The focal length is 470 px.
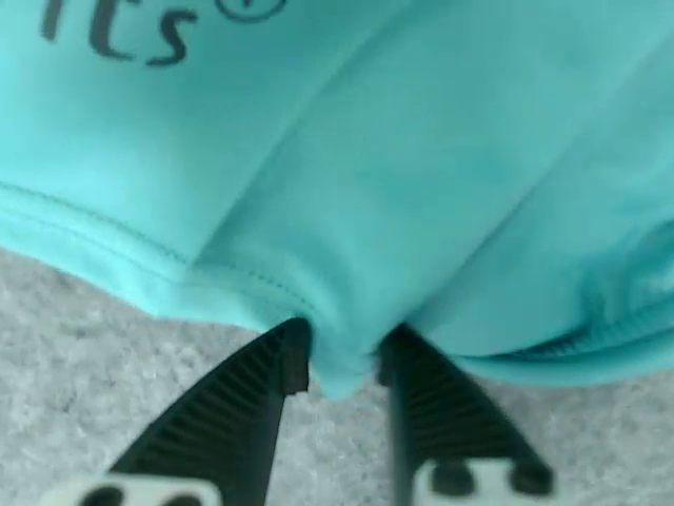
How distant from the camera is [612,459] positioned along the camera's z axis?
6.97 inches

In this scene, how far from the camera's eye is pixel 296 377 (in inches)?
4.62

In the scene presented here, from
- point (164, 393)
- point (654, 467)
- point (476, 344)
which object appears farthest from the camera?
point (654, 467)

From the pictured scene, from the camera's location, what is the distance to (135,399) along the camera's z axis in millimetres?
154

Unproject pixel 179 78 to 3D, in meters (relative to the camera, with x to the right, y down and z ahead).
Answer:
(-0.034, -0.038, 0.104)

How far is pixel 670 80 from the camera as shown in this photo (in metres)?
0.104

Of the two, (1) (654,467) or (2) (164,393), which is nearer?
(2) (164,393)

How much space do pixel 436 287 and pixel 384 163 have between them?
1.38 inches

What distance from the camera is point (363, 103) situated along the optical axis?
10.7 centimetres

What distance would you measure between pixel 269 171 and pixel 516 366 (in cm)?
8.6

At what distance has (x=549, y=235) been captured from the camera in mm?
120

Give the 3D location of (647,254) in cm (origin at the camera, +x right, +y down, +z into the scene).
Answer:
(8.1, 0.0, 12.5)

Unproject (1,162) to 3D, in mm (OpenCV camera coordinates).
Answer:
(-78, -21, 111)

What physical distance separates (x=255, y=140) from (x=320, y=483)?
130 mm

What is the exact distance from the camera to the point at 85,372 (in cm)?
14.8

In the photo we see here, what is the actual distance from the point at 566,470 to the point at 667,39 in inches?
5.92

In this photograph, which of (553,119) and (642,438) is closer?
(553,119)

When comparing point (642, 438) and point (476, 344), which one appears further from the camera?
point (642, 438)

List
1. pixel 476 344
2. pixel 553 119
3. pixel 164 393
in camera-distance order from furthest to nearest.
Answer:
pixel 164 393 > pixel 476 344 > pixel 553 119

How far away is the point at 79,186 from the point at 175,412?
0.196ft

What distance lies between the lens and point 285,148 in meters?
0.111

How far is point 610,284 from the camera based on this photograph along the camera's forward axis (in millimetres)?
129

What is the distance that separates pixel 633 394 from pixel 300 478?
0.120 metres
